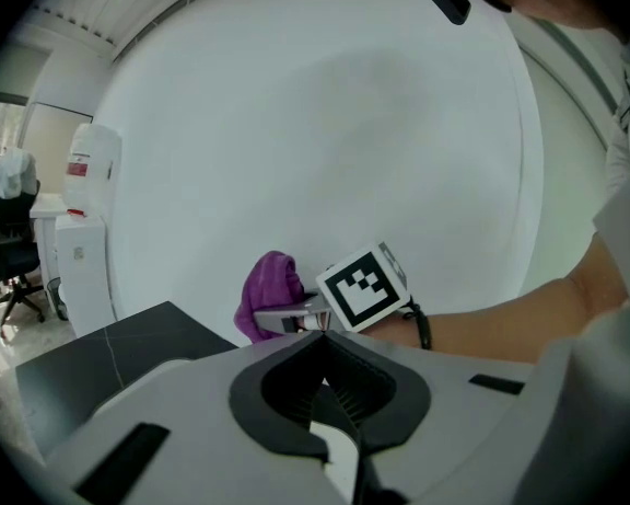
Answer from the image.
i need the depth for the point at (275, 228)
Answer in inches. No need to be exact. Approximately 13 inches
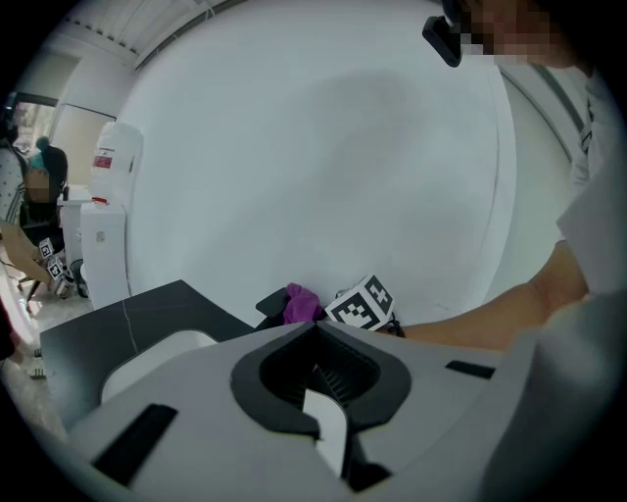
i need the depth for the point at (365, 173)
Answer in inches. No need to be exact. Approximately 12 inches
